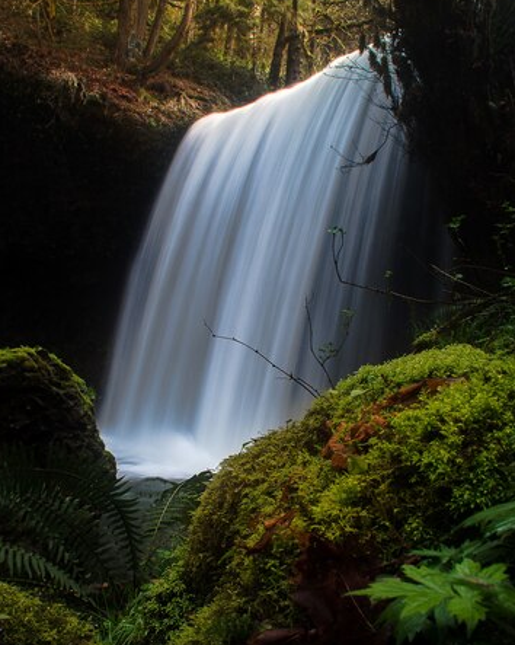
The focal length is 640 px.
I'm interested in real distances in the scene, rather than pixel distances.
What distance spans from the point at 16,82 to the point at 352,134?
17.8ft

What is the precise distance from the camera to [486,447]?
1638mm

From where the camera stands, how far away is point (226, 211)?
905cm

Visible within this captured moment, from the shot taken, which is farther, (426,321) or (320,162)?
(320,162)

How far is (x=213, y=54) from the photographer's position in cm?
1289

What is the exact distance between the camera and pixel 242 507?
200 centimetres

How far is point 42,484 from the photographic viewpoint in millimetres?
2748

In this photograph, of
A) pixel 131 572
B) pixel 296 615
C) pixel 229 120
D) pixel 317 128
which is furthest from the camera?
pixel 229 120

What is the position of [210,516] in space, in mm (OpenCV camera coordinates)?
(-156, 636, 2126)

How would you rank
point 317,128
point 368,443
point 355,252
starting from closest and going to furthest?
point 368,443 < point 355,252 < point 317,128

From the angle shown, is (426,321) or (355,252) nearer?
(426,321)

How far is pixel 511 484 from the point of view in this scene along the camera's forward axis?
1.52 metres

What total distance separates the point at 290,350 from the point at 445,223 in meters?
2.44

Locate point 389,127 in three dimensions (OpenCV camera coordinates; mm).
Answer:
(1420, -2103, 6761)

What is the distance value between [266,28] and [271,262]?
9.52 metres

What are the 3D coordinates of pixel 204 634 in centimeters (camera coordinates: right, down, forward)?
(-13, 73, 153)

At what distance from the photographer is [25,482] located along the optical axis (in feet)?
8.86

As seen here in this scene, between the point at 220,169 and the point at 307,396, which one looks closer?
the point at 307,396

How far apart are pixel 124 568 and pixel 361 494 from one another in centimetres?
153

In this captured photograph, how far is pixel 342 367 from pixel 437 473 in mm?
5393

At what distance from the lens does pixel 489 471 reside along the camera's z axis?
1.56 metres

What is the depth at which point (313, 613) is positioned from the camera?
136 centimetres

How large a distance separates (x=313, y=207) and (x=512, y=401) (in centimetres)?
610
